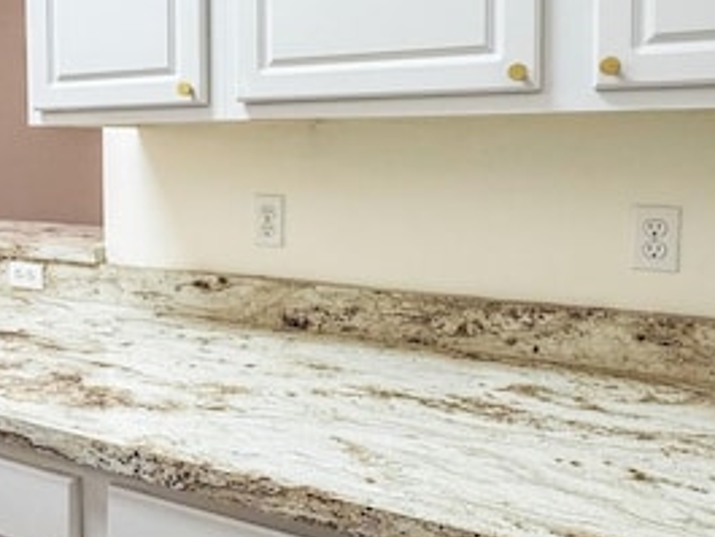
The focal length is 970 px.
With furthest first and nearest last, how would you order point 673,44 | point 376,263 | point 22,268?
point 22,268, point 376,263, point 673,44

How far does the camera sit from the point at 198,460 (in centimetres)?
112

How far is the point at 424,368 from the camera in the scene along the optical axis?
1609 millimetres

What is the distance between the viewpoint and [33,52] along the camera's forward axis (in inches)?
70.1

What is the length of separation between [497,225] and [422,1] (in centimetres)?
45

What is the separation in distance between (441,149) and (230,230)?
46 cm

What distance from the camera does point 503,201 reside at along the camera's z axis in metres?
1.71

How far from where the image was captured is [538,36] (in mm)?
1361

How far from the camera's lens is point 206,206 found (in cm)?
198

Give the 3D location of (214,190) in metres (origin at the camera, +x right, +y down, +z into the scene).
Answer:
(-0.29, -0.16, 1.96)

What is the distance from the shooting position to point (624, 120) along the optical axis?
5.27 ft

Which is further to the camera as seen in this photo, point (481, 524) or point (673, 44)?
point (673, 44)

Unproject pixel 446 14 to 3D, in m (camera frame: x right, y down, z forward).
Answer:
(0.12, -0.35, 1.41)

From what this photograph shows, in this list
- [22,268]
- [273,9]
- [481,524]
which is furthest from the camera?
[22,268]

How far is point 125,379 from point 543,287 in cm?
71

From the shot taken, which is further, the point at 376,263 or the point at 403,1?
the point at 376,263

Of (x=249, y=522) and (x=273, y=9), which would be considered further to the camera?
(x=273, y=9)

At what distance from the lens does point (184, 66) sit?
1607 mm

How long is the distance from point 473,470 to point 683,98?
1.78 feet

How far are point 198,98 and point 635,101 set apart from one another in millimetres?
675

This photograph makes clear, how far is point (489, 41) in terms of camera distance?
138cm

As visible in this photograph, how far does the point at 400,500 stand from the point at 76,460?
0.44 meters

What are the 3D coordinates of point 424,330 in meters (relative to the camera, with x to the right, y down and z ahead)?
(0.11, 0.11, 1.76)
